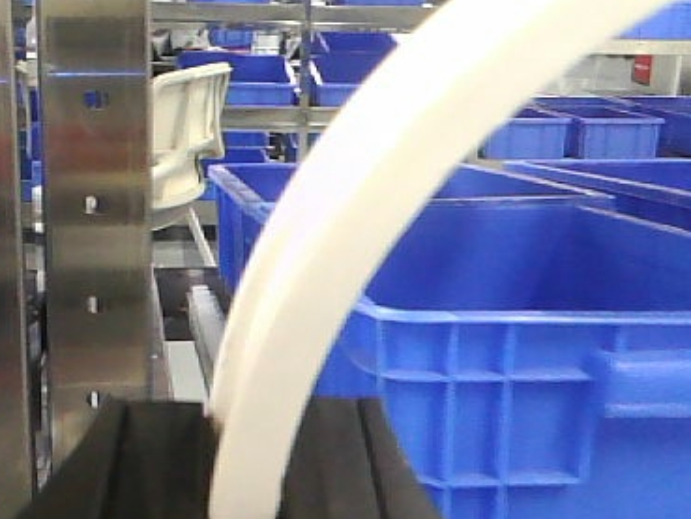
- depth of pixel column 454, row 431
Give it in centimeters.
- 44.0 cm or so.
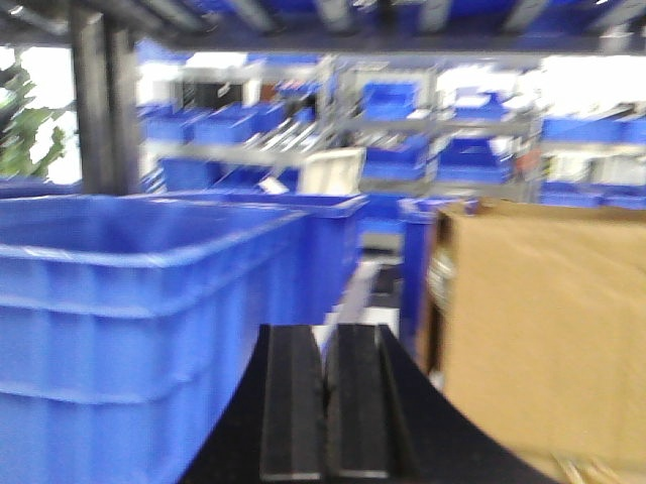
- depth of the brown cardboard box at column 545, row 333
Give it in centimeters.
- 32.8 cm or so.
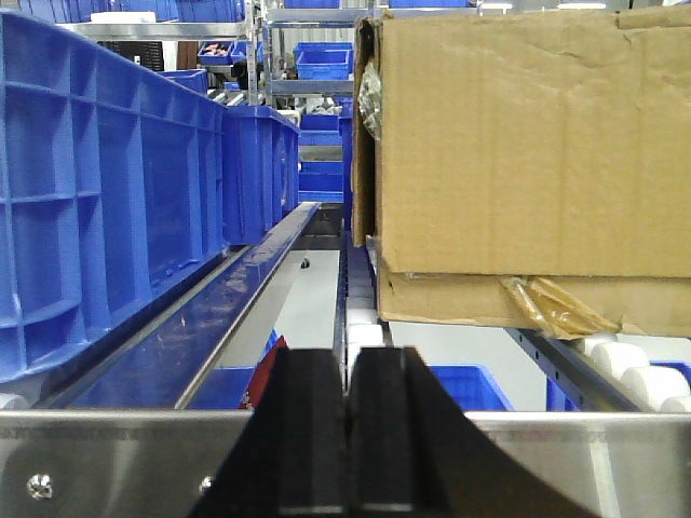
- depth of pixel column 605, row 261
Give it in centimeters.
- 32.2 cm or so.
